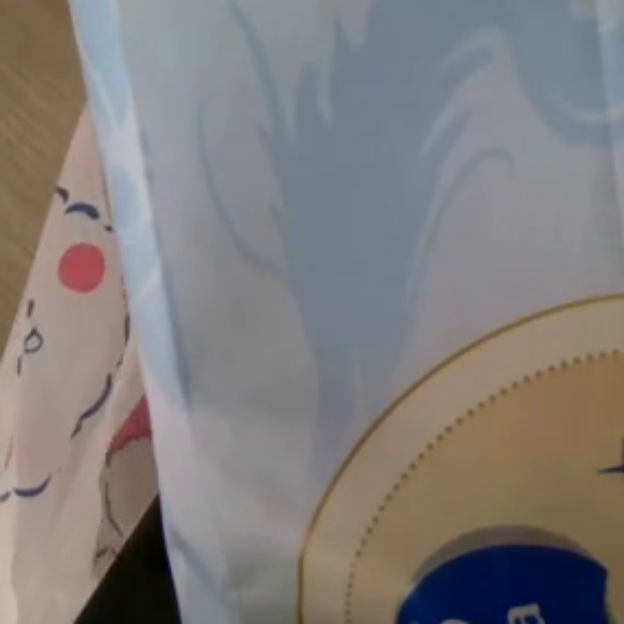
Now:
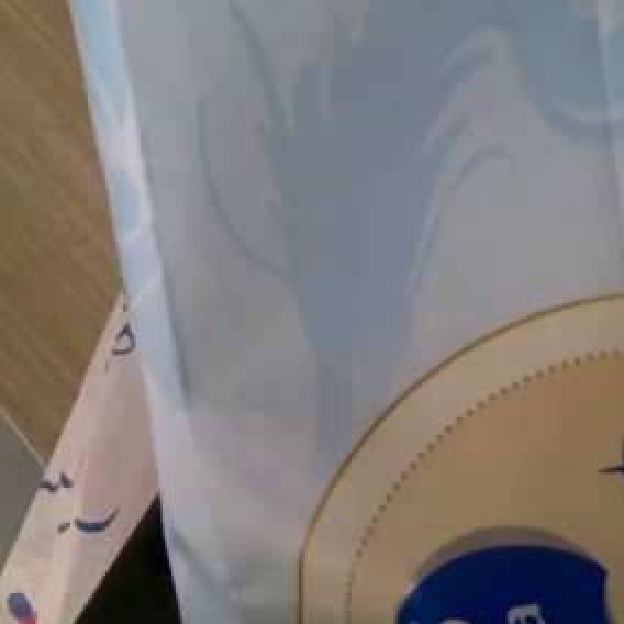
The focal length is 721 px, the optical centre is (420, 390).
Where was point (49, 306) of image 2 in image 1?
out of view
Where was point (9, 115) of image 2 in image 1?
out of view
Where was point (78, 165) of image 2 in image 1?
out of view
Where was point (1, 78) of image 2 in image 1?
out of view
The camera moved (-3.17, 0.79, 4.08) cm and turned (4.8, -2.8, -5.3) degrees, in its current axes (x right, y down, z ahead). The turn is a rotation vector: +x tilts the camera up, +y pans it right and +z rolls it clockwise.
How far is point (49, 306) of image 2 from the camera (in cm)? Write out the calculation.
Match in image 1: out of view, so can't triangulate
Estimated depth ~ 28.1 cm
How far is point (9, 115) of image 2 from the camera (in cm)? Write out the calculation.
Match in image 1: out of view, so can't triangulate
Estimated depth ~ 30.7 cm
